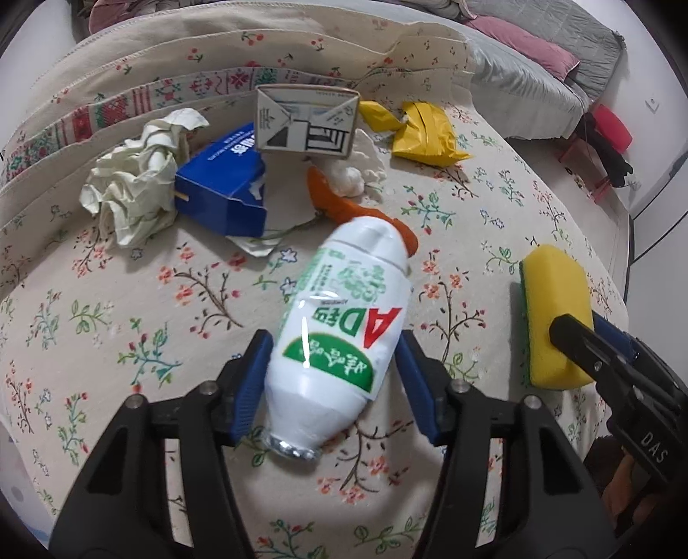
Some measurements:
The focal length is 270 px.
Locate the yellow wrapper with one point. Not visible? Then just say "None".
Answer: [422, 133]
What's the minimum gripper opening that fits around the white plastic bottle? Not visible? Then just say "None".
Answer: Looks like 4.9 centimeters.
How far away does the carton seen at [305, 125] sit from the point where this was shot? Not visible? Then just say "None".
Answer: Around 11.0 centimeters.
